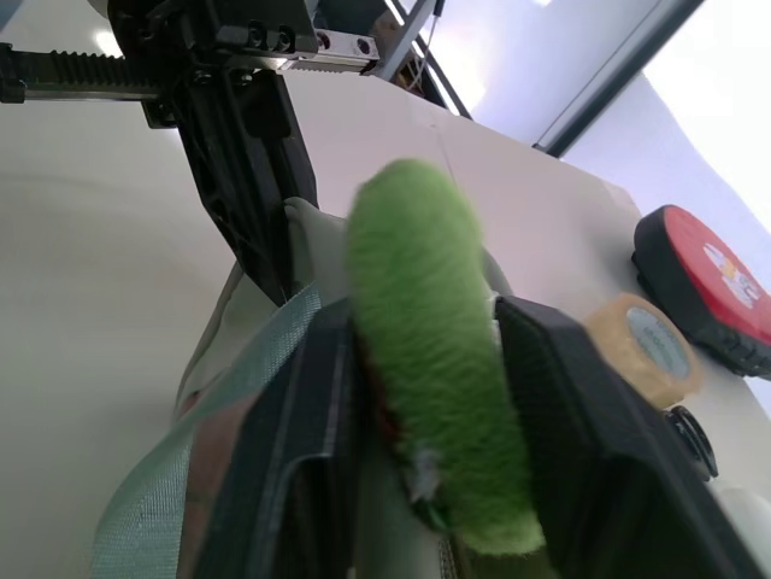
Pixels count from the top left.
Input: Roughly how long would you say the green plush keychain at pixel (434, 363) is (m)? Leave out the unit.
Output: 0.067
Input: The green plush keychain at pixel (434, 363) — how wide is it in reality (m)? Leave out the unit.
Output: 0.020
